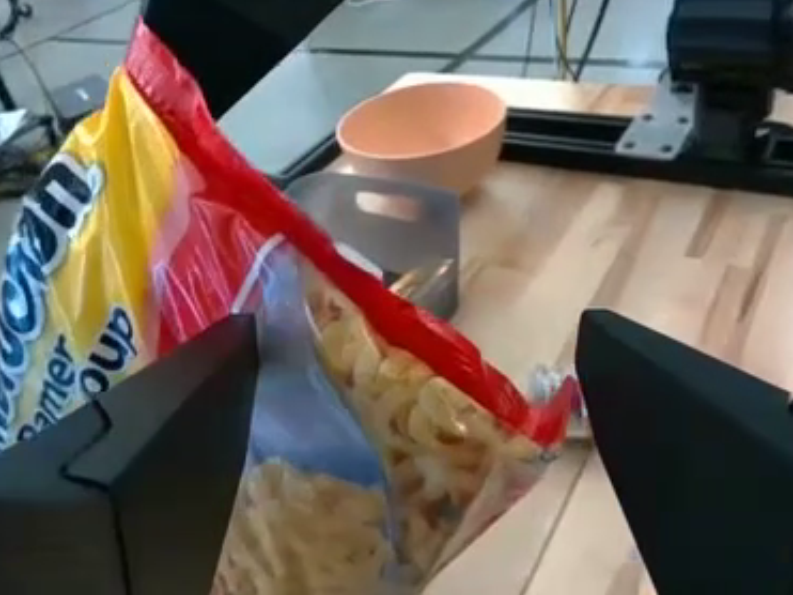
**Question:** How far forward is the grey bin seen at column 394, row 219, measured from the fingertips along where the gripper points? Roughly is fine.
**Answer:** Around 40 centimetres to go.

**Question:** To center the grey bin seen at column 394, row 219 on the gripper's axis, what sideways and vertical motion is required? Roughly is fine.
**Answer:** The gripper should go 2 centimetres right and 12 centimetres down.

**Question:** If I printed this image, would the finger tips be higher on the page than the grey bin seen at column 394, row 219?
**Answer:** No.

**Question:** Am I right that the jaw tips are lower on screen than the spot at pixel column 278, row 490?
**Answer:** No.

